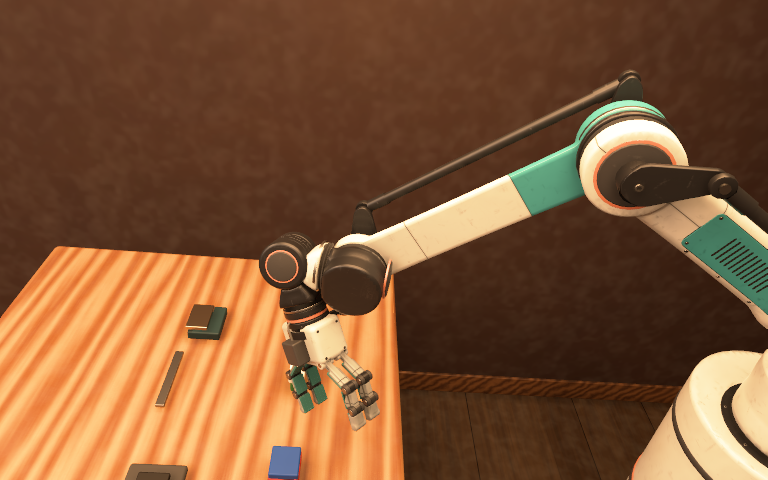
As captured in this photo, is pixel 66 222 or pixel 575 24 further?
pixel 66 222

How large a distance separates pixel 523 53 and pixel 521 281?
31.66 inches

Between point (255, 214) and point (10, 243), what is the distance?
32.34 inches

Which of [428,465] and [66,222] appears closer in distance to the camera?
[66,222]

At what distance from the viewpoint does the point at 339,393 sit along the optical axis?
1172 millimetres

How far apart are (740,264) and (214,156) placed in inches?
55.26

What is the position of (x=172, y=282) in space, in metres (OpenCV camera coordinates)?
(-0.529, 0.106, 1.400)

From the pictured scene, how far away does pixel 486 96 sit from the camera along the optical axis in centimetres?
157.9

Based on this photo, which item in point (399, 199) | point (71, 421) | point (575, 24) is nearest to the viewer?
point (71, 421)

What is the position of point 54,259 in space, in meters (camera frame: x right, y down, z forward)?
(-0.838, 0.050, 1.425)

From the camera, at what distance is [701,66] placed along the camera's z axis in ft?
5.06

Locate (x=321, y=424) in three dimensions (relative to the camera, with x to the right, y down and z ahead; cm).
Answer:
(-12.3, 36.4, 110.6)

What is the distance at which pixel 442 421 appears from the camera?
2171 mm

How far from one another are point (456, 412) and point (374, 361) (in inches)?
42.77

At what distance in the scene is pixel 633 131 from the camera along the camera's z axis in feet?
1.89

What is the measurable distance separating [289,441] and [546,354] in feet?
4.56

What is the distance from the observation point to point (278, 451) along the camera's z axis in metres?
1.00

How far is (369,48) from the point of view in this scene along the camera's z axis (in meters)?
1.50

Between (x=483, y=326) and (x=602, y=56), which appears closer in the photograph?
(x=602, y=56)

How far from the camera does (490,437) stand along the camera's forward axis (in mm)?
2133

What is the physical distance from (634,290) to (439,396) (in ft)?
2.80

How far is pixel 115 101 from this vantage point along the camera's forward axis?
1.57 metres

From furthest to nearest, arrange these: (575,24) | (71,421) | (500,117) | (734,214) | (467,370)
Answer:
(467,370), (500,117), (575,24), (71,421), (734,214)
